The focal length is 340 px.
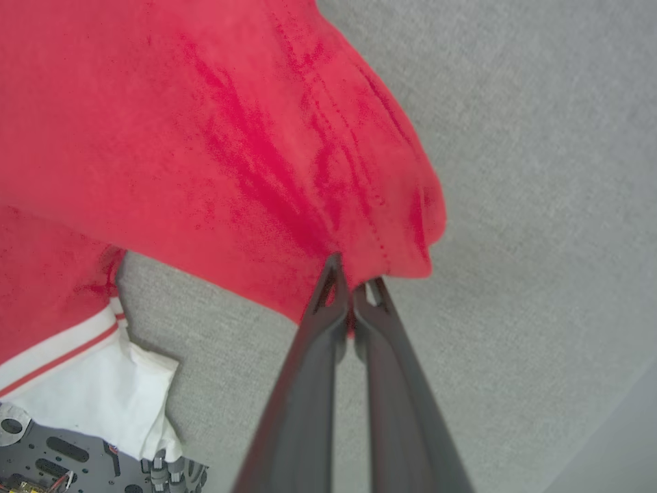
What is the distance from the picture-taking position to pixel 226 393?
21.1 centimetres

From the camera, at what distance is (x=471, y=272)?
0.658 ft

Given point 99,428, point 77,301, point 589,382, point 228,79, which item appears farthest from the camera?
point 589,382

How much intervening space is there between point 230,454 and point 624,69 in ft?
1.136

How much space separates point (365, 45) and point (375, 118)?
0.040 meters

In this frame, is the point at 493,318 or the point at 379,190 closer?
the point at 379,190

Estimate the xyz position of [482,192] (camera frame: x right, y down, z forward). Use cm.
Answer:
(8.9, -3.2, 18.8)

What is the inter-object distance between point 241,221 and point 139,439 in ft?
0.495

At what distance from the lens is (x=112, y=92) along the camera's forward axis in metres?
0.154

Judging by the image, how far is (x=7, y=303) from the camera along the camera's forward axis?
17.5cm

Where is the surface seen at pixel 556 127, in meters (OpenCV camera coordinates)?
(0.133, -0.070, 0.184)

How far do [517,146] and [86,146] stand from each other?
223 millimetres

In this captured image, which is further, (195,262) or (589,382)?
(589,382)

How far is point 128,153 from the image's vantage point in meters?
0.161

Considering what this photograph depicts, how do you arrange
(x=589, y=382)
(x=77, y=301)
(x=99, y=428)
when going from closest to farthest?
(x=77, y=301) < (x=99, y=428) < (x=589, y=382)

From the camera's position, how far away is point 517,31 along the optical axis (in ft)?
0.557

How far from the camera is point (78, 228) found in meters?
0.170

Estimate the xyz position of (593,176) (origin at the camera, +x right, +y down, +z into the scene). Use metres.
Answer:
(0.164, -0.043, 0.194)

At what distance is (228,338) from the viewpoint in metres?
0.200

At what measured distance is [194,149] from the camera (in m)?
0.164

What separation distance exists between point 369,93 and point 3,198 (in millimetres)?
185

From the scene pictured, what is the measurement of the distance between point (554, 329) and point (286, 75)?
0.756ft

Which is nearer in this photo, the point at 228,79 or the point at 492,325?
the point at 228,79
